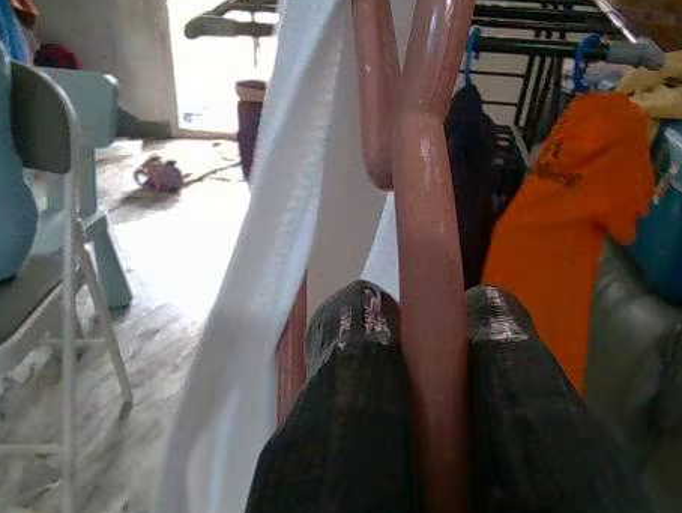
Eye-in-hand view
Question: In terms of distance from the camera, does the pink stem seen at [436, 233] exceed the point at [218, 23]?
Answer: Nope.

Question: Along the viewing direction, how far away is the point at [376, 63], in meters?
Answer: From the viewpoint of this photo, the point at [376, 63] is 0.108 m away.

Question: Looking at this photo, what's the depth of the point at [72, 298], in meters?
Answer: The point at [72, 298] has a depth from the camera of 1.022 m.

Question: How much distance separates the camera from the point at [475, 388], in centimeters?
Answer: In this image, the depth of the point at [475, 388] is roughly 6.7 cm.

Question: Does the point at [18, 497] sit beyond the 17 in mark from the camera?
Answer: Yep.

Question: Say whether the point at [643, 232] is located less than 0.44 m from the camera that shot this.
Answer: Nope.

